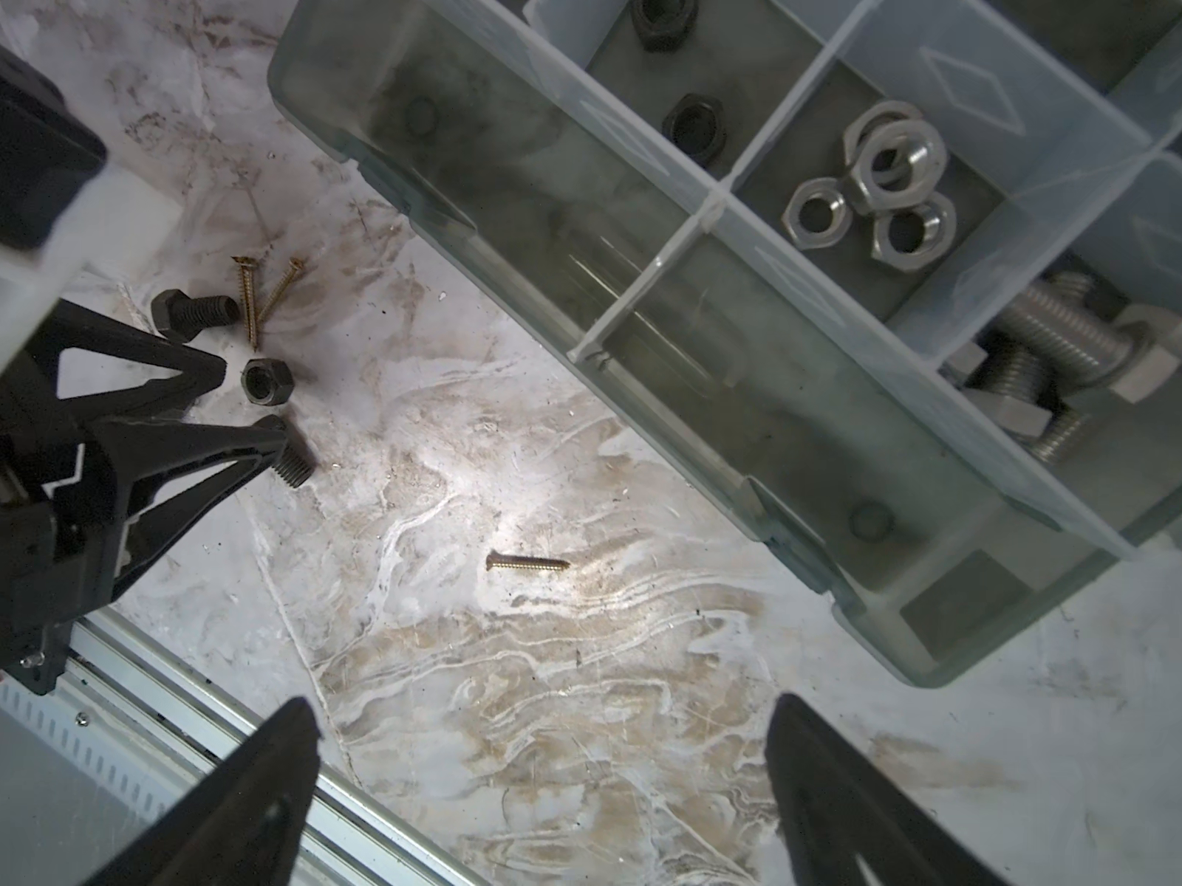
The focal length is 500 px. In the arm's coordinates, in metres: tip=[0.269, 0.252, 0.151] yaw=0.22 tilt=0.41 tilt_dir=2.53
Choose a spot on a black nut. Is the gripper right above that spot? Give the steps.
Black nut: at (266, 379)
Spot straight below the gripper: (624, 509)
Offset right in the picture ≈ -0.177 m
Offset up in the picture ≈ 0.053 m
Picture right, in the arm's axes = (cos(yaw), sin(yaw)) = (cos(0.22), sin(0.22)) = (0.976, 0.218)
Picture up, in the arm's axes = (-sin(yaw), cos(yaw)) = (-0.218, 0.976)
Move = offset right * picture right + offset up * picture up = -0.177 * (0.976, 0.218) + 0.053 * (-0.218, 0.976) = (-0.184, 0.013) m
New position = tip + move = (0.269, 0.252) + (-0.184, 0.013) = (0.085, 0.265) m
Distance to move = sqrt((-0.184)^2 + 0.013^2) = 0.184 m
Lined up (within 0.02 m)? 0.184 >= 0.02, so no
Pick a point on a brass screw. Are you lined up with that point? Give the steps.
Brass screw: at (507, 561)
Spot straight below the gripper: (624, 509)
Offset right in the picture ≈ -0.054 m
Offset up in the picture ≈ -0.027 m
Picture right, in the arm's axes = (cos(yaw), sin(yaw)) = (cos(0.22), sin(0.22)) = (0.976, 0.218)
Picture up, in the arm's axes = (-sin(yaw), cos(yaw)) = (-0.218, 0.976)
Move = offset right * picture right + offset up * picture up = -0.054 * (0.976, 0.218) + (-0.027) * (-0.218, 0.976) = (-0.047, -0.038) m
New position = tip + move = (0.269, 0.252) + (-0.047, -0.038) = (0.222, 0.214) m
Distance to move = sqrt((-0.047)^2 + (-0.038)^2) = 0.060 m
Lined up (within 0.02 m)? 0.060 >= 0.02, so no
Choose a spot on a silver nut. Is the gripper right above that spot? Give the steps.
Silver nut: at (817, 192)
Spot straight below the gripper: (624, 509)
Offset right in the picture ≈ 0.066 m
Offset up in the picture ≈ 0.116 m
Picture right, in the arm's axes = (cos(yaw), sin(yaw)) = (cos(0.22), sin(0.22)) = (0.976, 0.218)
Picture up, in the arm's axes = (-sin(yaw), cos(yaw)) = (-0.218, 0.976)
Move = offset right * picture right + offset up * picture up = 0.066 * (0.976, 0.218) + 0.116 * (-0.218, 0.976) = (0.039, 0.128) m
New position = tip + move = (0.269, 0.252) + (0.039, 0.128) = (0.308, 0.380) m
Distance to move = sqrt(0.039^2 + 0.128^2) = 0.134 m
Lined up (within 0.02 m)? 0.134 >= 0.02, so no
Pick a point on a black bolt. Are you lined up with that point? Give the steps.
Black bolt: at (182, 315)
Spot straight below the gripper: (624, 509)
Offset right in the picture ≈ -0.213 m
Offset up in the picture ≈ 0.083 m
Picture right, in the arm's axes = (cos(yaw), sin(yaw)) = (cos(0.22), sin(0.22)) = (0.976, 0.218)
Picture up, in the arm's axes = (-sin(yaw), cos(yaw)) = (-0.218, 0.976)
Move = offset right * picture right + offset up * picture up = -0.213 * (0.976, 0.218) + 0.083 * (-0.218, 0.976) = (-0.226, 0.035) m
New position = tip + move = (0.269, 0.252) + (-0.226, 0.035) = (0.043, 0.287) m
Distance to move = sqrt((-0.226)^2 + 0.035^2) = 0.229 m
Lined up (within 0.02 m)? 0.229 >= 0.02, so no
